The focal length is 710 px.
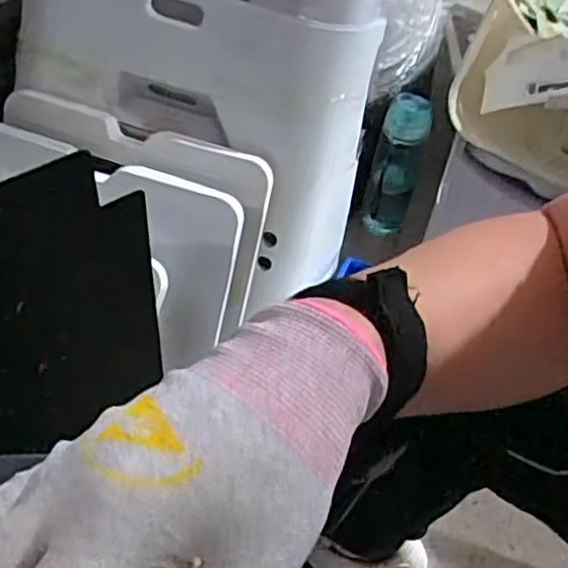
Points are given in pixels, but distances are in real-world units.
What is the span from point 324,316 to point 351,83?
2.113ft

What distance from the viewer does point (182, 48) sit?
0.851 metres

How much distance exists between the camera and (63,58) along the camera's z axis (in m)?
0.886

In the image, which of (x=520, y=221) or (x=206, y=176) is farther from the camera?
(x=206, y=176)

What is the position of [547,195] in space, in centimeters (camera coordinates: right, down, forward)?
(39.7, -13.4, 107.7)

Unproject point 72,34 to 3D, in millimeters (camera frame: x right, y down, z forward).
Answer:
(-256, -301, 869)

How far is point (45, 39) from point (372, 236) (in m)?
0.607

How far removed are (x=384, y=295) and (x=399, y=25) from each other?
86.9 centimetres

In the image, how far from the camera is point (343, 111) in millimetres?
855

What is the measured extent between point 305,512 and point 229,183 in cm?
68.0

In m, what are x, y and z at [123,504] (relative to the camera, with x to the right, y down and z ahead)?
(-0.045, 0.062, 0.196)

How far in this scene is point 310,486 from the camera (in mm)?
214

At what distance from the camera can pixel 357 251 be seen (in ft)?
4.043

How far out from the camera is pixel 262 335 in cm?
24.0

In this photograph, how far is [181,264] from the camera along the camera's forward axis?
2.819 feet

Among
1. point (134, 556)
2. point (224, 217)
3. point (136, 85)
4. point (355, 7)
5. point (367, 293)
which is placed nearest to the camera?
point (134, 556)

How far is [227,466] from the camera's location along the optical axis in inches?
8.02

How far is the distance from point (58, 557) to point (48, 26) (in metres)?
0.812

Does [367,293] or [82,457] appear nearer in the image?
[82,457]

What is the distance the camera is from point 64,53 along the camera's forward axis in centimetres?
88.3

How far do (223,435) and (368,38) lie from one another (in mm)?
695

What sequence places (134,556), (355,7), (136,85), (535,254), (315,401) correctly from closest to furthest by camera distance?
(134,556) → (315,401) → (535,254) → (136,85) → (355,7)
